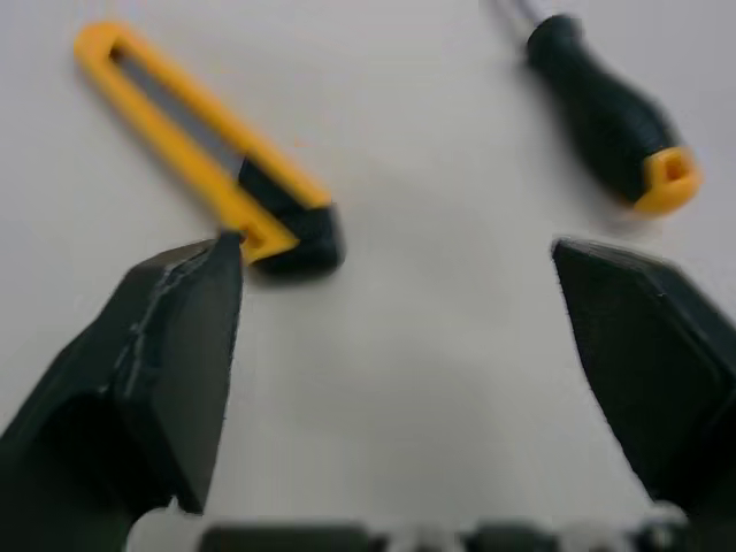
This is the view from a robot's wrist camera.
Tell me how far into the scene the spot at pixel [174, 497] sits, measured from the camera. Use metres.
0.066 metres
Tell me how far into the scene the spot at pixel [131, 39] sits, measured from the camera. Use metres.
0.204 metres
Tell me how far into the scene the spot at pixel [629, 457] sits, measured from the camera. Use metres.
0.072 metres
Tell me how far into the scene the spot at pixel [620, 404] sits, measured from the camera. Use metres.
0.074 metres
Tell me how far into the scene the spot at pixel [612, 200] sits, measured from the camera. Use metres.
0.171 metres
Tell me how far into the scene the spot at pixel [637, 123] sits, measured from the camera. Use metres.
0.165 metres
